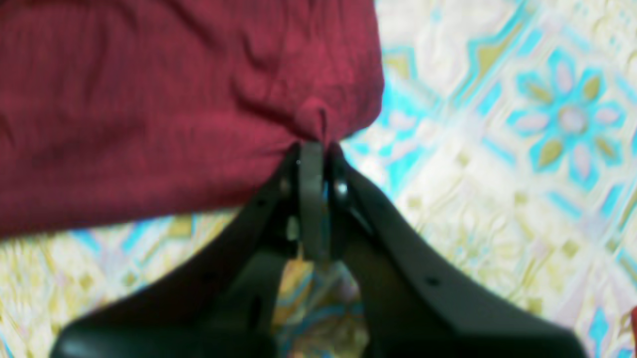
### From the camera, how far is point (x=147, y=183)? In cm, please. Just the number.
13.4

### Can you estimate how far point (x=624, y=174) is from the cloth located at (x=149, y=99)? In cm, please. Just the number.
24.6

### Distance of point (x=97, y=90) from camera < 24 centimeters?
yes

